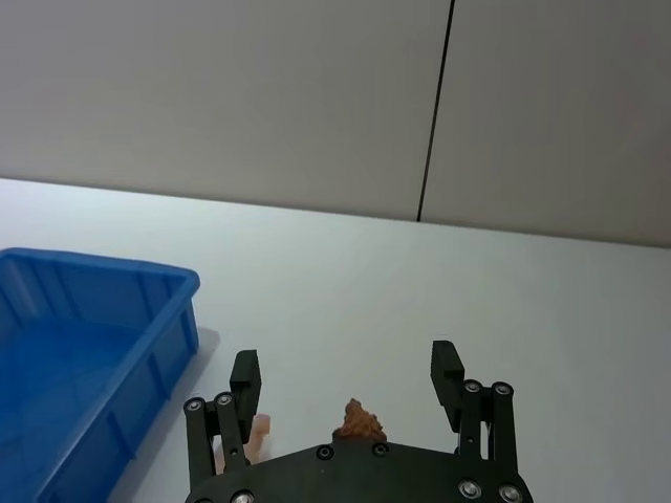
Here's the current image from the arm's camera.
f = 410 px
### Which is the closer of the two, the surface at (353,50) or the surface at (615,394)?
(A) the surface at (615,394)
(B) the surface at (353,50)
A

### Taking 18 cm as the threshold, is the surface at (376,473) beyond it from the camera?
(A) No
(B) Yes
A

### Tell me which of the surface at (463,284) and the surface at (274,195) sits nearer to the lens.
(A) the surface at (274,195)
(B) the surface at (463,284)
B

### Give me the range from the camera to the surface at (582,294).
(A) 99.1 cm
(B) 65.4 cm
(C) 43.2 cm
C

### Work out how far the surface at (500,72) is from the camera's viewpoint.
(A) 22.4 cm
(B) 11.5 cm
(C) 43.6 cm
C

